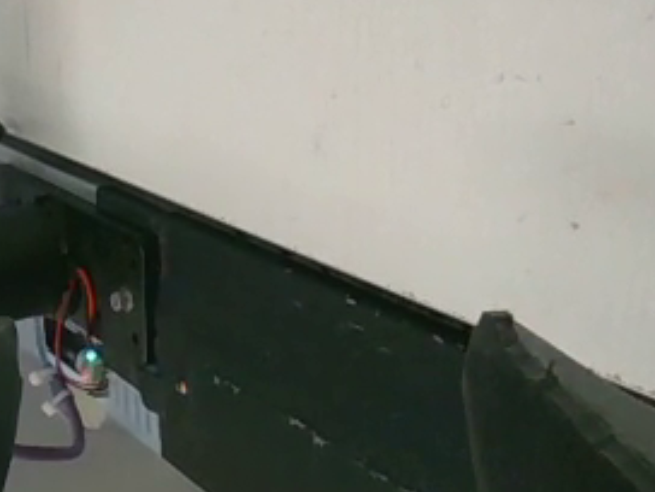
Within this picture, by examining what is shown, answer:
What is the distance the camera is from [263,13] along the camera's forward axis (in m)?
0.396

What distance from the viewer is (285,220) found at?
0.409 meters

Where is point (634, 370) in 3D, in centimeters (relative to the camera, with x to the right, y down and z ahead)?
(8.3, 3.4, 29.2)

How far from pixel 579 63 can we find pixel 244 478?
25.7cm

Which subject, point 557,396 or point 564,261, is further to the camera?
point 564,261

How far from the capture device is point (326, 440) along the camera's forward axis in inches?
16.26

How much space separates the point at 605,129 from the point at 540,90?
0.024 meters

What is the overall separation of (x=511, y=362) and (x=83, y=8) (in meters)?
0.436

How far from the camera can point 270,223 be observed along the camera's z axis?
417mm

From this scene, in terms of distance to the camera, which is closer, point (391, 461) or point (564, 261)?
point (564, 261)

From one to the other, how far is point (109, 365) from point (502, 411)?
0.441 metres

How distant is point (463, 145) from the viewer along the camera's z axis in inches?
12.86

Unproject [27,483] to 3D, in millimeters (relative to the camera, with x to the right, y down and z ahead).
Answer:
(-204, 160, 697)

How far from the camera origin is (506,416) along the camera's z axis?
127 millimetres

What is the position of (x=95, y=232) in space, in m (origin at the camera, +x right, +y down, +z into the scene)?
(-0.121, -0.007, 0.529)

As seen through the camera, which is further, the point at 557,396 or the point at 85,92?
the point at 85,92

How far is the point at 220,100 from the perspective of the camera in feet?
1.407

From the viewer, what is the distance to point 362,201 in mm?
370

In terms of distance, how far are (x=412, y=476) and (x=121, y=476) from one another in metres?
0.247

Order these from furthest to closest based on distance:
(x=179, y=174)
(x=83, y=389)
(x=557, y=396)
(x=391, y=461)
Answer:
(x=83, y=389) > (x=179, y=174) > (x=391, y=461) > (x=557, y=396)

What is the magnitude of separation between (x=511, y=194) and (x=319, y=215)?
9.6cm

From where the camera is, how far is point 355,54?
35.9 centimetres

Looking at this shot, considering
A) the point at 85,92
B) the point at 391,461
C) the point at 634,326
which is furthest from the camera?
the point at 85,92
